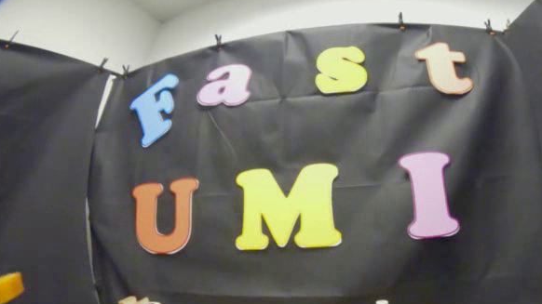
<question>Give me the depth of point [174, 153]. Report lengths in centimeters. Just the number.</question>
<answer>119.3</answer>
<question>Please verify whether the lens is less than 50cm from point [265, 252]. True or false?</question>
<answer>False</answer>
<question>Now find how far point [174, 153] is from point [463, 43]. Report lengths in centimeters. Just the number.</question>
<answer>128.5</answer>
